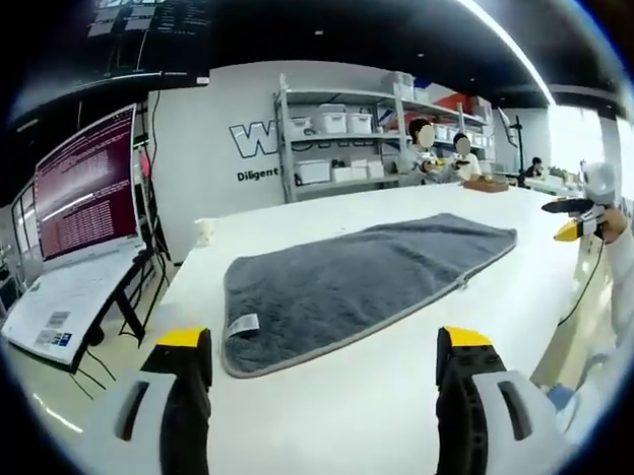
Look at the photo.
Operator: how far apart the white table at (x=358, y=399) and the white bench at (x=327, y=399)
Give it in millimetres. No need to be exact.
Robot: 29 mm
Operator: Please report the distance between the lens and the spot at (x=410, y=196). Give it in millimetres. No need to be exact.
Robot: 1059 mm
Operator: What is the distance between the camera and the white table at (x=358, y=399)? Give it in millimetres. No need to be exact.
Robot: 160 mm
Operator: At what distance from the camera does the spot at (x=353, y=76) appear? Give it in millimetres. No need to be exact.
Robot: 2576 mm
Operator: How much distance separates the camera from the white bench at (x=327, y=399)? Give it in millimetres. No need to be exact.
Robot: 164 mm
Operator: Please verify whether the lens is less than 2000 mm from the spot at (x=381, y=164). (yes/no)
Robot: no
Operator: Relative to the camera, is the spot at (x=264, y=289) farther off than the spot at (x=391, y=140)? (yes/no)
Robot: no
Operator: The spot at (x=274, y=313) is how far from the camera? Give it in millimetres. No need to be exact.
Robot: 291 mm
